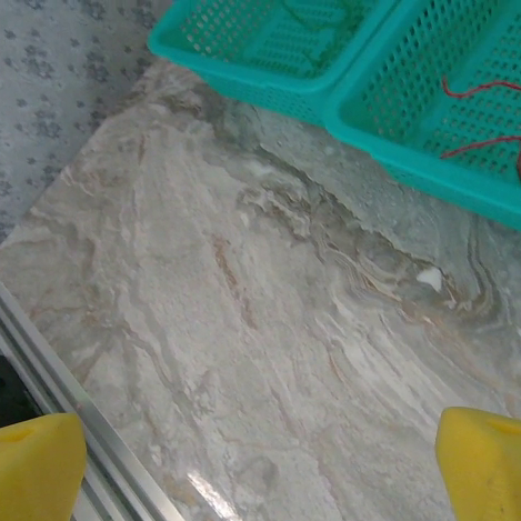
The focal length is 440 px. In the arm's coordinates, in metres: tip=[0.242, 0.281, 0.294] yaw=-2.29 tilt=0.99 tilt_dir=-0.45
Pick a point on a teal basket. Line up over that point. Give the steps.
Teal basket: at (391, 110)
Going straight down, the gripper lands at: (403, 477)
Error right in the image ≈ 0.049 m (measured parallel to the ground, though from here the point appears left of the landing spot)
Error up in the image ≈ 0.295 m
Image right, in the arm's axes = (cos(yaw), sin(yaw)) = (cos(-2.29), sin(-2.29)) = (-0.659, -0.752)
Image up, in the arm's axes = (-sin(yaw), cos(yaw)) = (0.752, -0.659)
Move = error right × image right + error up × image up = 0.049 × (-0.659, -0.752) + 0.295 × (0.752, -0.659) = (0.190, -0.231) m
Goal = tip + move = (0.242, 0.281) + (0.190, -0.231) = (0.432, 0.050) m
Distance to move = √(0.190² + (-0.231)²) = 0.299 m
Lined up to begin with (within 0.02 m)? 0.299 ≥ 0.02, so no
